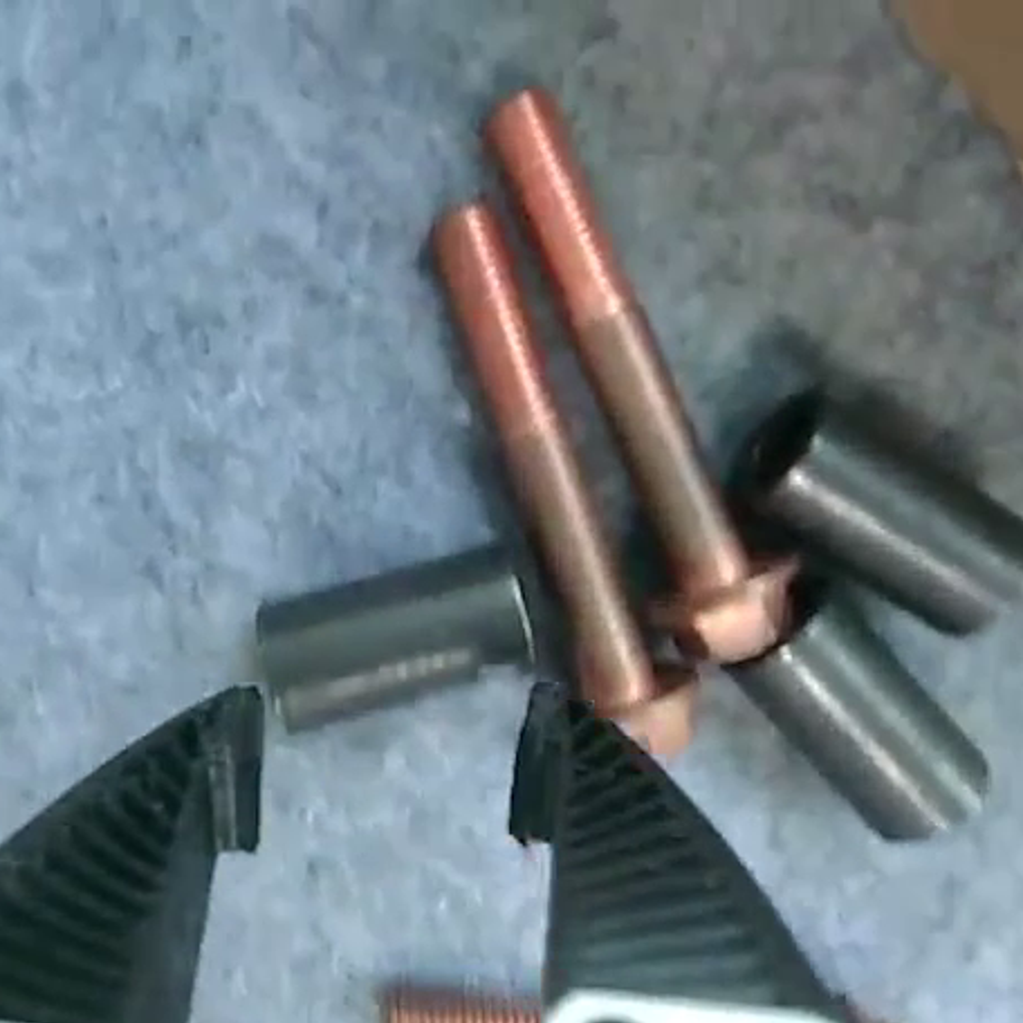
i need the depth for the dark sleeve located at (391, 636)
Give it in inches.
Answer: Looks like 5.3 inches.
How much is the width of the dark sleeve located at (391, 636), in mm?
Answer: Close to 18 millimeters.
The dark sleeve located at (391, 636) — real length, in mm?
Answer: That's around 39 millimeters.
